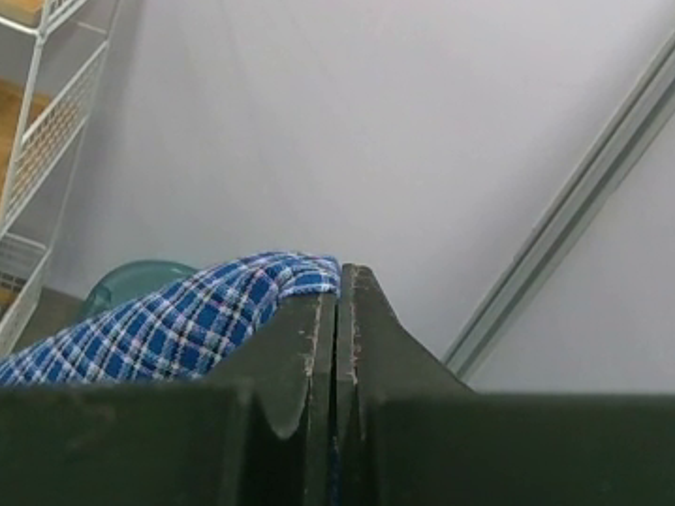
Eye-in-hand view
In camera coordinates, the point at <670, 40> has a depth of 600 mm.
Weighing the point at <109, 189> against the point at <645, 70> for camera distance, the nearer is the point at <645, 70>.
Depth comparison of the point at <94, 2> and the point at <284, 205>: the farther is the point at <284, 205>.
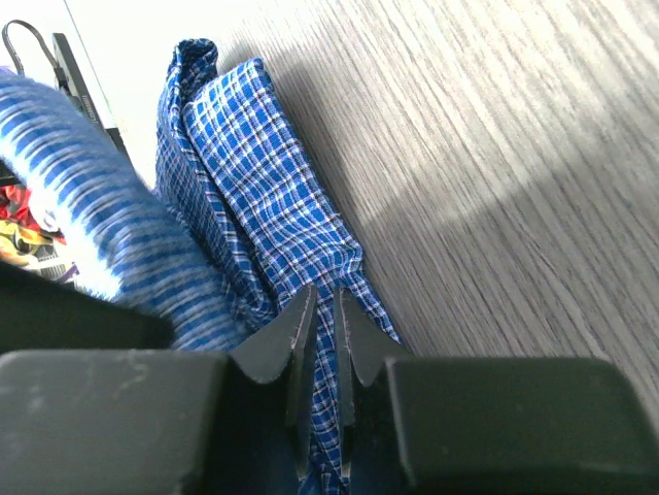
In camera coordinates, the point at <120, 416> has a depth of 32 mm.
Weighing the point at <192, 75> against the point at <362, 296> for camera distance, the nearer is the point at <362, 296>.
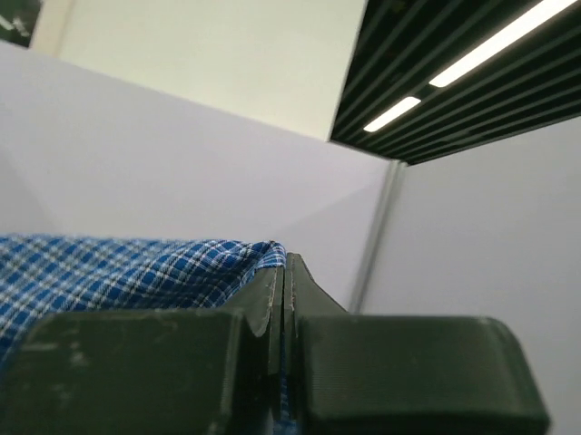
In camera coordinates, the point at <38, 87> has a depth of 809 mm.
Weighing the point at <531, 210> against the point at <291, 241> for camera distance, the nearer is the point at <531, 210>.
